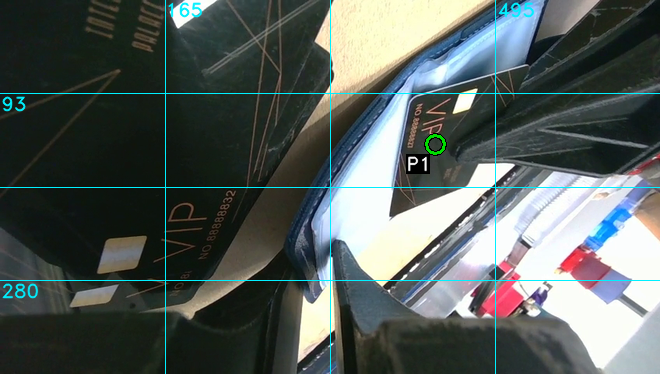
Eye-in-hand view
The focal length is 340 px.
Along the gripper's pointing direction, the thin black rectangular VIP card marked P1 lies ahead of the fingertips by 3.4 cm.
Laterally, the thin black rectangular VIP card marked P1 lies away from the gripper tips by 5.3 cm to the right.
